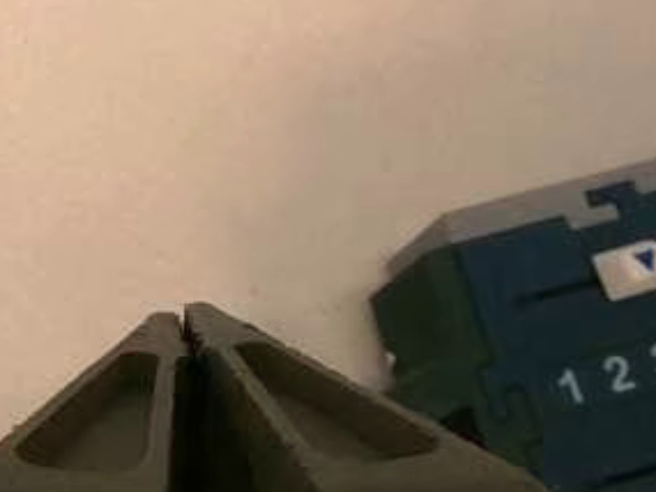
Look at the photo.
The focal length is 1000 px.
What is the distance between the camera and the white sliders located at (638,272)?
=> 12.6in
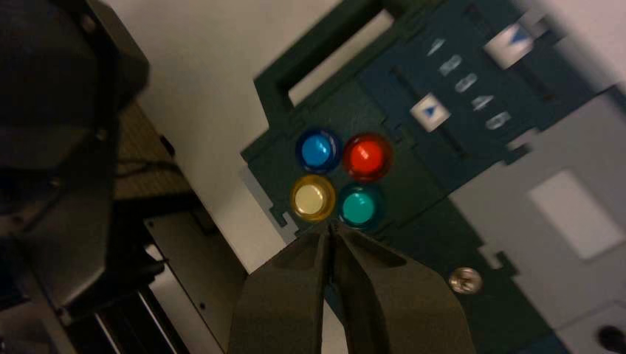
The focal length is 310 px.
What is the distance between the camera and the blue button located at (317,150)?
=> 8.4in
